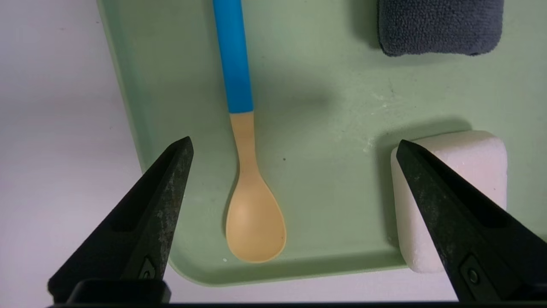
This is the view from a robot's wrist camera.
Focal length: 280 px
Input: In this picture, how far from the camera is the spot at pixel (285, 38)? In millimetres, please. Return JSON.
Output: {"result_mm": 159}
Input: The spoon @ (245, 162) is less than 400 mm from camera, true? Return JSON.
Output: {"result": true}
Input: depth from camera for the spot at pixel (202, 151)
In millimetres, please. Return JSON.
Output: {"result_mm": 178}
